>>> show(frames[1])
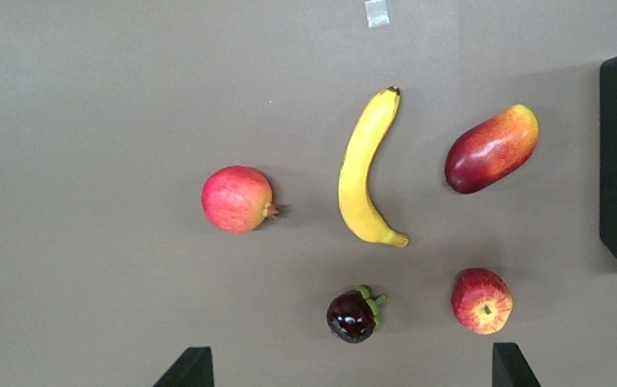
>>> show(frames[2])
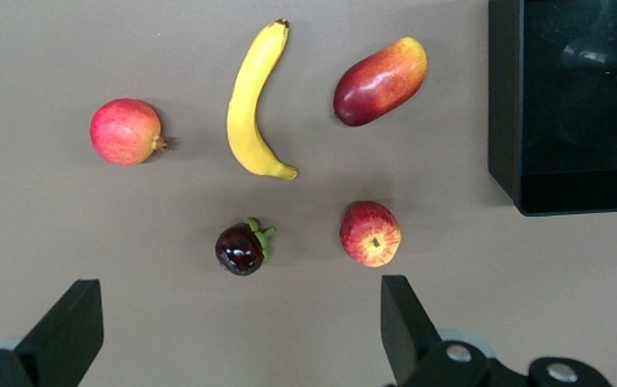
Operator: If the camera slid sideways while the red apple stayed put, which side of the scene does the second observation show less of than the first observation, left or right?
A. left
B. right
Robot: A. left
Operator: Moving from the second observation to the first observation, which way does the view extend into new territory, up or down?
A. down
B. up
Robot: B. up
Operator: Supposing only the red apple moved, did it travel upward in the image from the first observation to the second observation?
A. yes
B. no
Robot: A. yes
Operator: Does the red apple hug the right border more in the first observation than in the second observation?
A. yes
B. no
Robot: A. yes
